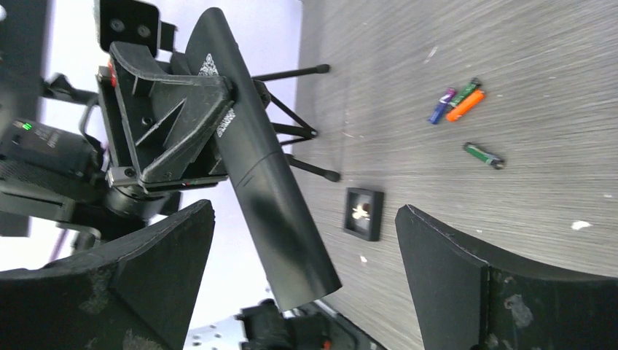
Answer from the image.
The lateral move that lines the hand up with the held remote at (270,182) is 14 mm to the left.
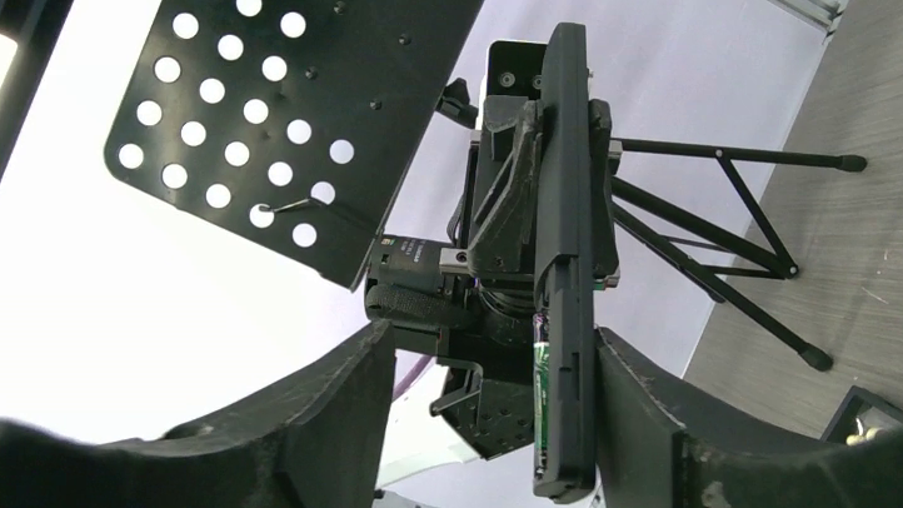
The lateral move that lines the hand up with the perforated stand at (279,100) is 199 mm to the left.
